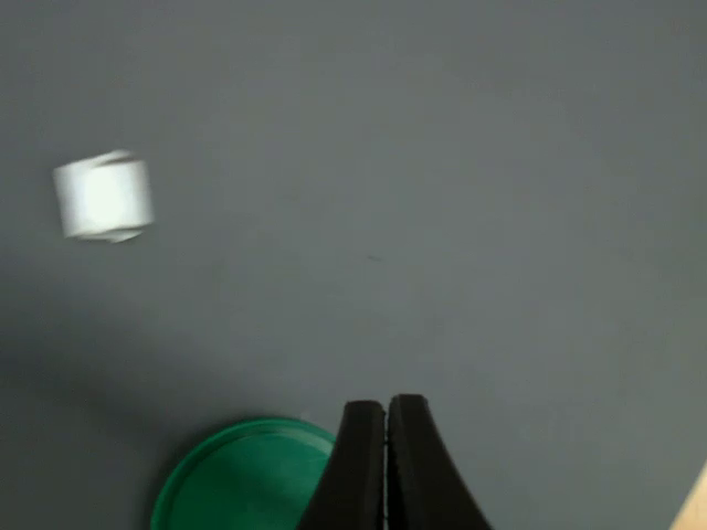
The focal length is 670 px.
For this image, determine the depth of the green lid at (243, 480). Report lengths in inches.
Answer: approx. 10.1 inches
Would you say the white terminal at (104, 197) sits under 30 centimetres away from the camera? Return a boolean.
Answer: true
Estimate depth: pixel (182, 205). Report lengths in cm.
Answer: approx. 25.1 centimetres
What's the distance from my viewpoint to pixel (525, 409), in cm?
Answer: approx. 27.8 centimetres
